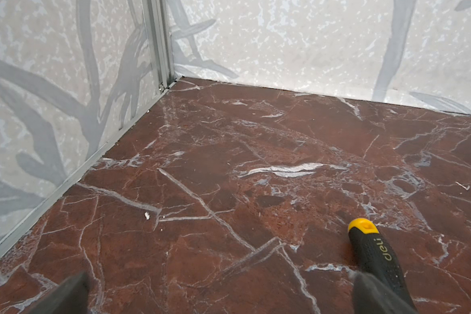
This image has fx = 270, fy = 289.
Q: If the camera were rotated 180 degrees about its viewing axis, would the black-yellow handle near x=378, y=262 appear to the right of the gripper?
a: no b: yes
A: a: no
Q: Looking at a transparency of this image from its reverse side, is the black-yellow handle near x=378, y=262 to the left or right?
a: right b: left
A: b: left
